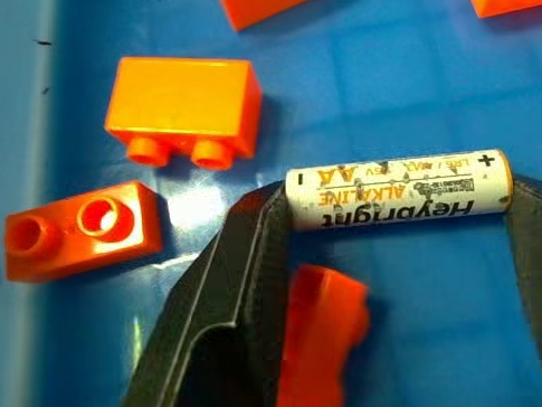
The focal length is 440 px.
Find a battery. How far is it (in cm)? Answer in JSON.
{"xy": [469, 182], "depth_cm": 9.6}
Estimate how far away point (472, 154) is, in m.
0.100
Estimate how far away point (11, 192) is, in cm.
10.8
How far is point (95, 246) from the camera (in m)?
0.097
